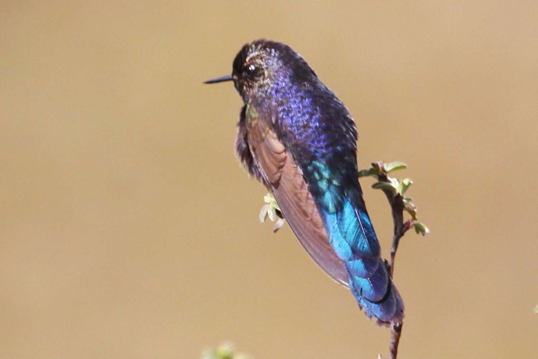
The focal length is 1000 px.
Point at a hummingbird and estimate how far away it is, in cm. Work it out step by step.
Position in the image: (310, 168)
Edge pixels: (249, 43), (385, 323)
Span in the image = sqrt((385 - 249)^2 + (323 - 43)^2) = 311 px
True span: about 10.5 cm
Depth = focal length * true span / span in the image = 1000 * 10.5 / 311 = 33.8 cm
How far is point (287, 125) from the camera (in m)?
0.345
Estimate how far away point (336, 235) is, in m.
0.310
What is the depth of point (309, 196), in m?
0.326
